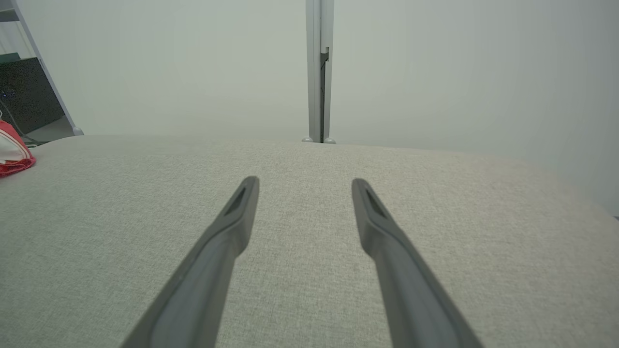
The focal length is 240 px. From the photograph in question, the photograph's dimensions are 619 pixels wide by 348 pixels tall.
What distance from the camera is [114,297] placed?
0.629 feet

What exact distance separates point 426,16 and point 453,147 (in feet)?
1.170

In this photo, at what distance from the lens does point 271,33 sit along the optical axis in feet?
2.054

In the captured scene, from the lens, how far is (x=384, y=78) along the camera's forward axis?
630 mm

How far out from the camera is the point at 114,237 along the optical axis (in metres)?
0.244

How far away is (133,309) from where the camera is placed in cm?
18.4

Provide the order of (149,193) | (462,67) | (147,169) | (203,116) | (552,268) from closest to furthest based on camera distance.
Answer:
(552,268)
(149,193)
(147,169)
(462,67)
(203,116)

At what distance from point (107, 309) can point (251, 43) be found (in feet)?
2.152

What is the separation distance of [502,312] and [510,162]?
30.5cm

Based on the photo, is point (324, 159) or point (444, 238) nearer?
point (444, 238)

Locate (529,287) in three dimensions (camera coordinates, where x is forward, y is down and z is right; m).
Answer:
(0.191, 0.101, 0.190)

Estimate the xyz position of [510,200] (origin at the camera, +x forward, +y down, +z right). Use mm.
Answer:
(289, 38, 256)

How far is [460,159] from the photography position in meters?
0.387

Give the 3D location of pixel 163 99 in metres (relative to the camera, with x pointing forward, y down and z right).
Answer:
(0.782, -0.239, -0.481)

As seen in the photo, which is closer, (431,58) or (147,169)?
(147,169)

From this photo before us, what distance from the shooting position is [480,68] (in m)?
0.574

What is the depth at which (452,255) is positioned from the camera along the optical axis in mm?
218

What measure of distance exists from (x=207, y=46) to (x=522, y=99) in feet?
2.828

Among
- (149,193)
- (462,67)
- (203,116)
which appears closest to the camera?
(149,193)

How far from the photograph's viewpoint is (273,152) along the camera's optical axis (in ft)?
1.359

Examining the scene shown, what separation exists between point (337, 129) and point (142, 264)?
23.98 inches

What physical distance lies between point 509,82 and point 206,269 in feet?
2.561

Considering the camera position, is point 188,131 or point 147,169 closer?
point 147,169
